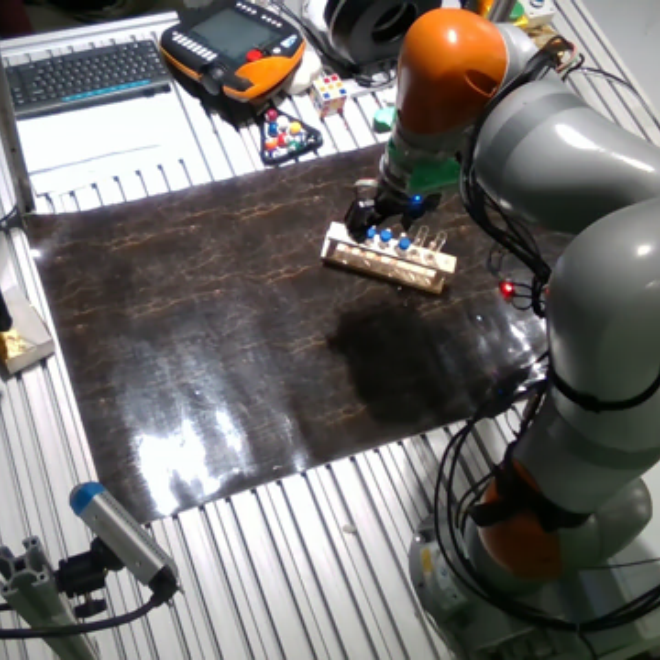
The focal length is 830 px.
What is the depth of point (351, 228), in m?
1.267
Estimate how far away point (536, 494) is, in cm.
92.0
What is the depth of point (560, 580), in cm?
96.7
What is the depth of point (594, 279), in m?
0.713
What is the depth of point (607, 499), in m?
0.891
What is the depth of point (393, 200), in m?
1.209
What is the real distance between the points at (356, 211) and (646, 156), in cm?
49.6
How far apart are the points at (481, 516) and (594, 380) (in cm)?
27.8
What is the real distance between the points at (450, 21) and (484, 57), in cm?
5.8
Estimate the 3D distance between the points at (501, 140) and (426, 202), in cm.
44.5
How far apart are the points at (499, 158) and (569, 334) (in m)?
0.218
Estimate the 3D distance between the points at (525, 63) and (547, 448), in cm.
45.8
